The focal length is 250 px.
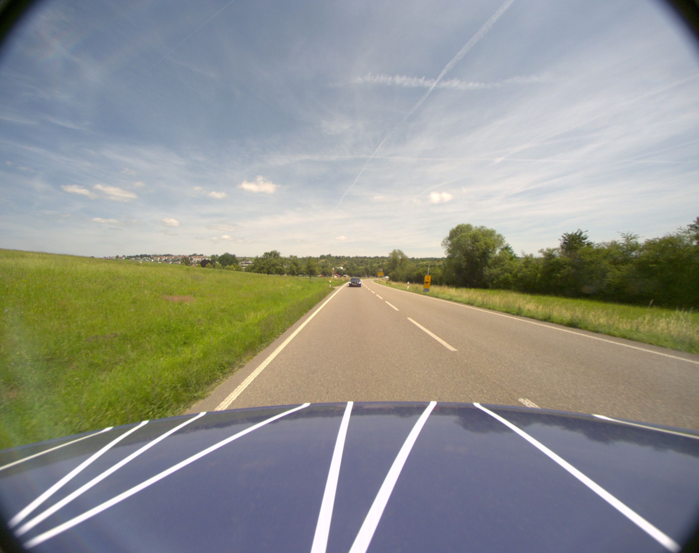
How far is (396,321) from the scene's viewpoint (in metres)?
8.94

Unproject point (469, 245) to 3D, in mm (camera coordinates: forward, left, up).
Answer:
(54296, -26351, 7363)

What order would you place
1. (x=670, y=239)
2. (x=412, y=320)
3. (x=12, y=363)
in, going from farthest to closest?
(x=670, y=239) → (x=412, y=320) → (x=12, y=363)

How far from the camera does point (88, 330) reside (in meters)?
5.96

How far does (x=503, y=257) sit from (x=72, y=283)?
192 ft

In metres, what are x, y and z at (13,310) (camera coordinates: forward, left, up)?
(6.42, 8.82, -0.81)

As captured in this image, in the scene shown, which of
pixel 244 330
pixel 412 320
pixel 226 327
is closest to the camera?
pixel 244 330

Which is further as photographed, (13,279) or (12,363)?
(13,279)

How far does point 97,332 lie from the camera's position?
19.2 feet

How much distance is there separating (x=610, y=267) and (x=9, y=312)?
1692 inches

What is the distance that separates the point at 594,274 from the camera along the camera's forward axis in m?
28.4

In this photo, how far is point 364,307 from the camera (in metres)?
12.6

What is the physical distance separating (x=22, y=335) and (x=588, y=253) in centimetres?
4544

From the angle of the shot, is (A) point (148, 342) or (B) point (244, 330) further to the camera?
(B) point (244, 330)

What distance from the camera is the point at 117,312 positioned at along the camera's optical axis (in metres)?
7.52

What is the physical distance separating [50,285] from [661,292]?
42483 millimetres

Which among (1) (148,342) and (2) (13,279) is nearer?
(1) (148,342)

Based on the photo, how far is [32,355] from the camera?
14.6 ft

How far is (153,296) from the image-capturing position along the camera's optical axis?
10.4 m

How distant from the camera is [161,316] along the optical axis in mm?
7892

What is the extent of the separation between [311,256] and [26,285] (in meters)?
55.9

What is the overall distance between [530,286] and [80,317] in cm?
4815

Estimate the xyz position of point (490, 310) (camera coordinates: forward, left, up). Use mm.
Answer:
(11116, -6308, -1428)
